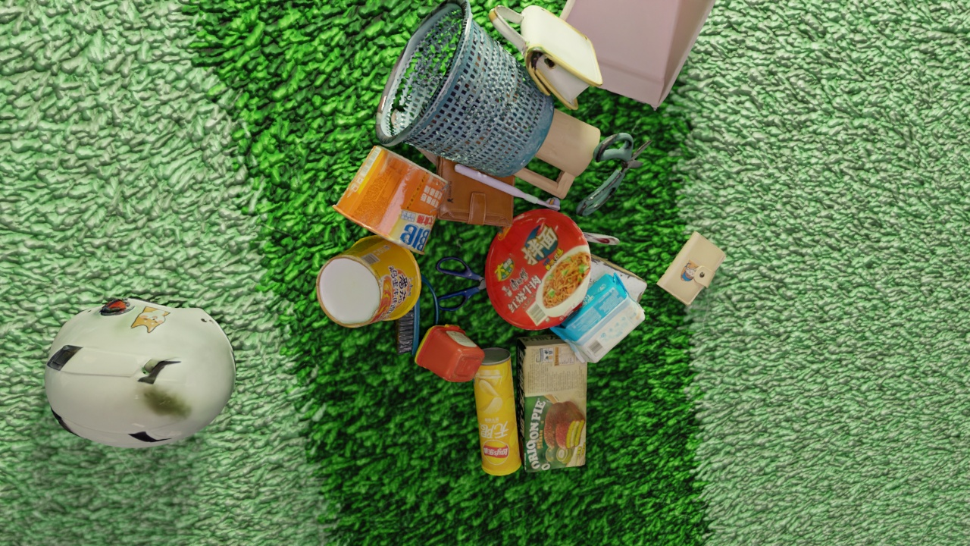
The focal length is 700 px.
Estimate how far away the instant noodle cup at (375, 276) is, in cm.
104.9
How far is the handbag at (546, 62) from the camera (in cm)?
98.5
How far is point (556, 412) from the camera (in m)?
1.192
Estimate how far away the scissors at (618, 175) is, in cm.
110.6
